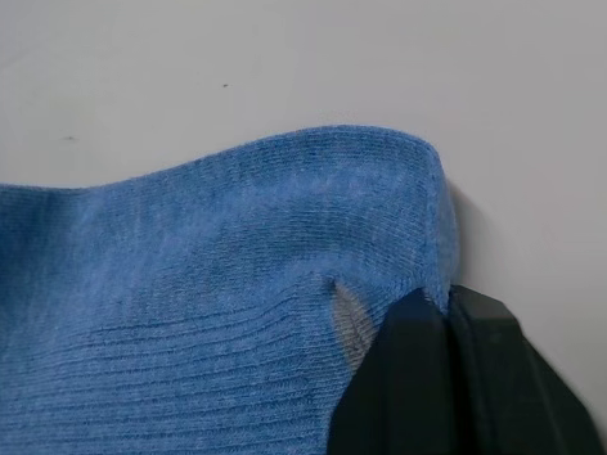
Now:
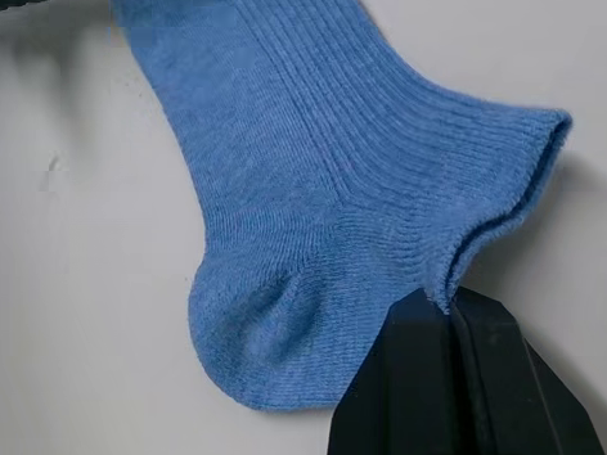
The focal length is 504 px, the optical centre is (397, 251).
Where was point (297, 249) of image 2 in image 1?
moved
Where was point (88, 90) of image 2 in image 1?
out of view
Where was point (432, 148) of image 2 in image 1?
moved
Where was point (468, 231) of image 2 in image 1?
moved
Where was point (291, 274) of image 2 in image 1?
moved
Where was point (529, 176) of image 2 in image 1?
moved
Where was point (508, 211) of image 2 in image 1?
moved
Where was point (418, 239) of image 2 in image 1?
moved
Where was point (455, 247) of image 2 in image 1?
moved
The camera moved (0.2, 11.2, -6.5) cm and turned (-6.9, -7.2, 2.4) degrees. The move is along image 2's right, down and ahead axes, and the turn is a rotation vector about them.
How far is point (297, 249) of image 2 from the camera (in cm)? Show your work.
Match in image 1: it moved, so can't triangulate
Depth ≈ 12.0 cm
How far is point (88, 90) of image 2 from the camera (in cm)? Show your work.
Match in image 1: out of view, so can't triangulate
Depth ≈ 19.9 cm
